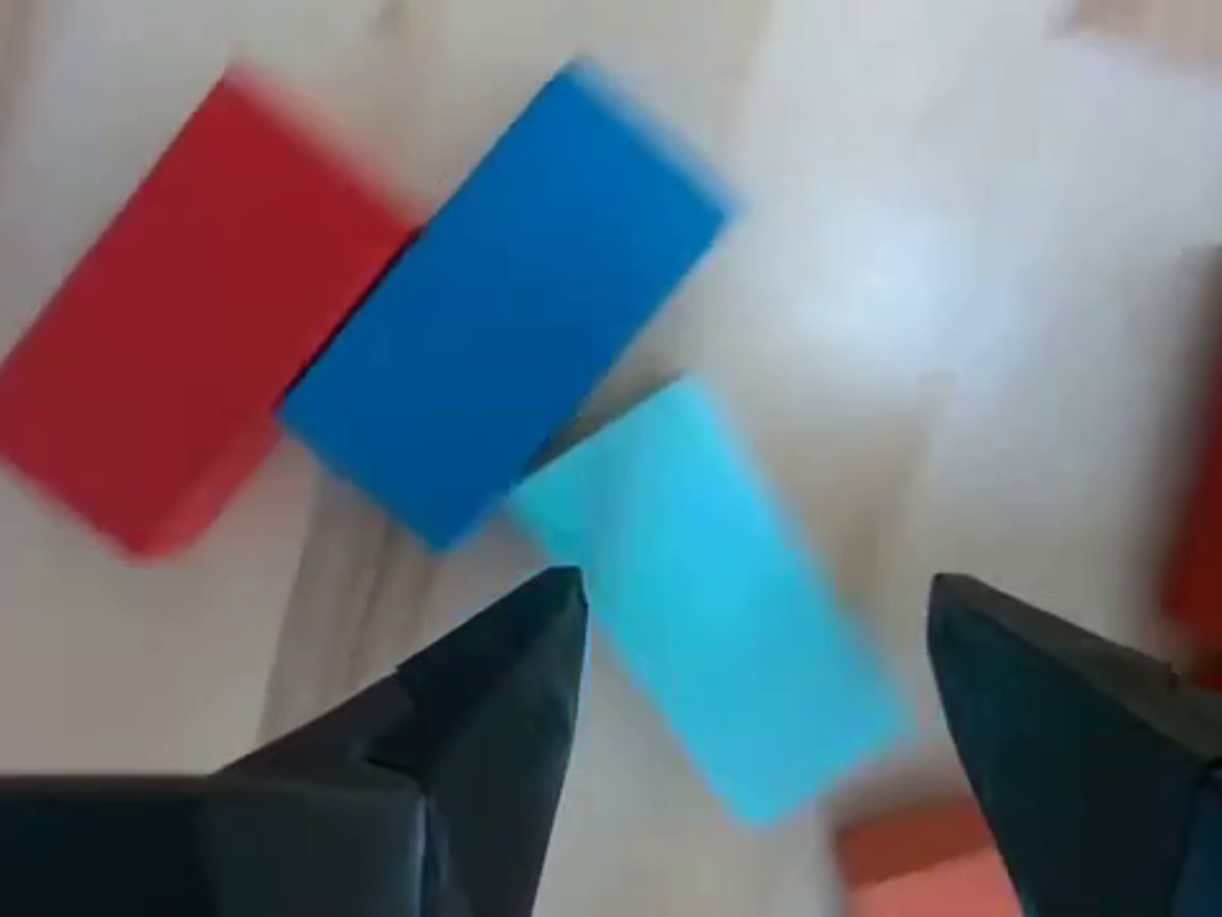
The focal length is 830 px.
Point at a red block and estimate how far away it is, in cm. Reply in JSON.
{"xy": [240, 255], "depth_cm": 10.6}
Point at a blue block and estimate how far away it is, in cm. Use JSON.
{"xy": [487, 332], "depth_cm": 10.8}
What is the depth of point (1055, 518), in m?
0.13
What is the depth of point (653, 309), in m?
0.11
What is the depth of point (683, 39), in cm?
12.0
